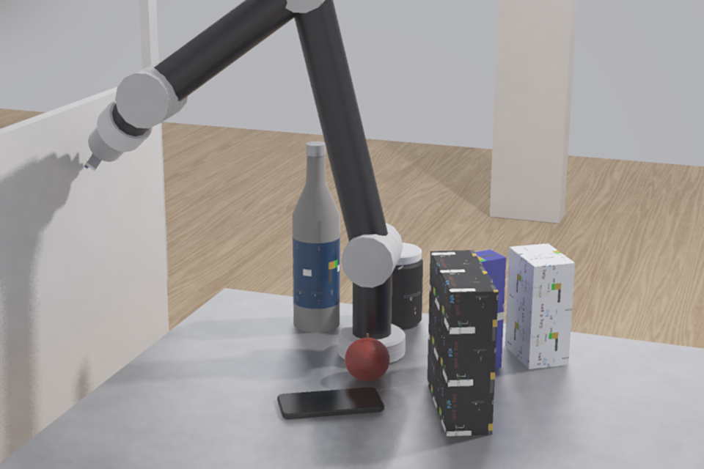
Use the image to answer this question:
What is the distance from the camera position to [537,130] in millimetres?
5151

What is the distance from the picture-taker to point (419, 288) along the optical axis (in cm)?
201.2

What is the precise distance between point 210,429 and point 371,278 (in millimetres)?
336

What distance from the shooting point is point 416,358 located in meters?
1.907

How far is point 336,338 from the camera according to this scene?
1.984 meters

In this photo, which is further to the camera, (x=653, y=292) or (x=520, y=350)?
(x=653, y=292)

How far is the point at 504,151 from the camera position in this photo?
5223mm

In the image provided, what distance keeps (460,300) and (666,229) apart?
12.303ft

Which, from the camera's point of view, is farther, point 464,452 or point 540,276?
point 540,276

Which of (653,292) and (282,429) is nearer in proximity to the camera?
(282,429)

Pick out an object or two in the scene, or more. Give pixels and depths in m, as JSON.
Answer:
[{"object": "bottle", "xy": [316, 250], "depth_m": 1.965}]

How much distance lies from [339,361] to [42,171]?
521mm

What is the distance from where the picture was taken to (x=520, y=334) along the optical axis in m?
1.891

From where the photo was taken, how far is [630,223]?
17.238 ft

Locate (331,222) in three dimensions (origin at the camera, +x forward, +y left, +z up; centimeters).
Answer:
(196.0, 3.3, 1.9)

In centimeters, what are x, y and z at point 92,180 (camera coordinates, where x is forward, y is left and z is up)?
(196.5, 40.7, 8.4)

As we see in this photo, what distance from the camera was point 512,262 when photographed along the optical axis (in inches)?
74.76

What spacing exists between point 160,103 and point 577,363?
0.730 metres
